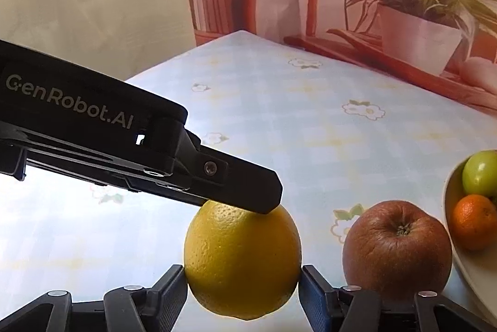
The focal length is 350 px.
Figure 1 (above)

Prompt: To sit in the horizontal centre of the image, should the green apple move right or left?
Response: Left.

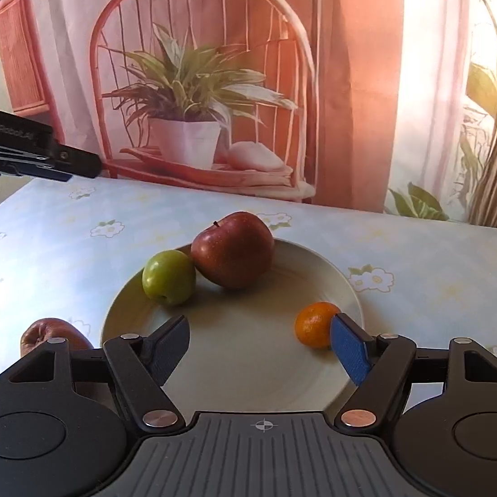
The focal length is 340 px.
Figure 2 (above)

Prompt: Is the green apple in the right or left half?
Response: Left.

